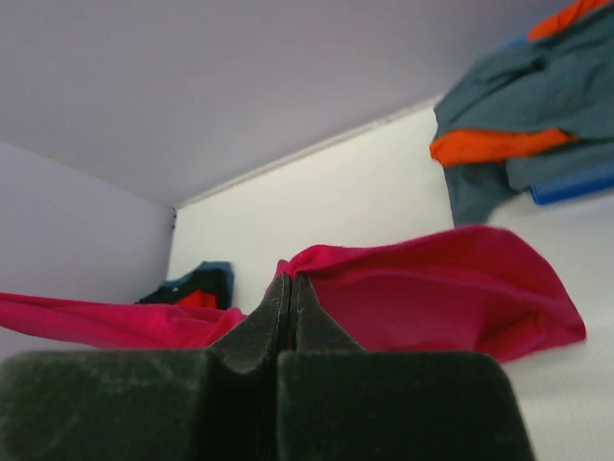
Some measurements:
Is the spot at <273, 249> less than 300mm out from the lens?
(A) Yes
(B) No
Answer:
B
Which is the more faraway one, the spot at <312, 64> or the spot at <558, 23>?
(A) the spot at <312, 64>
(B) the spot at <558, 23>
Answer:
A
what is distance of the spot at <258, 276> to the camera
(A) 731mm
(B) 411mm
Answer:
A
What depth would a depth sensor at the camera report for the spot at <278, 95>?
(A) 622mm
(B) 1258mm
(C) 2543mm
(D) 308mm
Answer:
A
